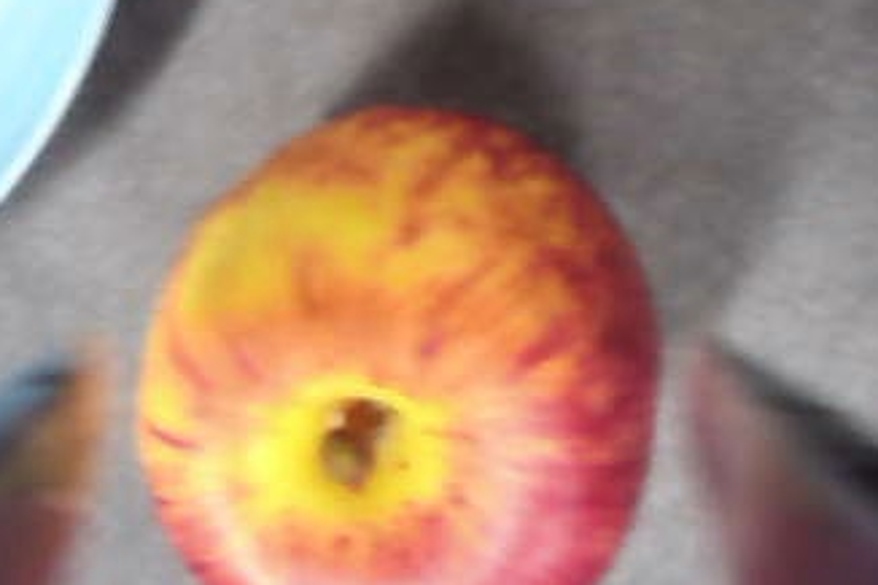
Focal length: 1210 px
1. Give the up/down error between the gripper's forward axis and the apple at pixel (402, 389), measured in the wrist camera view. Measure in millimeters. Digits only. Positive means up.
-3
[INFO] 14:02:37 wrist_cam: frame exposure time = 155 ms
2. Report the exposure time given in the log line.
The exposure time is 155 ms.
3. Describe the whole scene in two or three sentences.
A red and yellow apple sits on a grey surface, with the hollow at one end facing the camera. Part of a light blue object with a curved edge shows in the top left corner. Blurry gripper fingers appear at the left and right edges.
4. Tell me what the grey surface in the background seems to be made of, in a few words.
Possibly fabric or carpet
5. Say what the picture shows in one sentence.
The picture shows a close-up of a red and yellow apple on a grey surface, between the blurry fingers of a gripper.
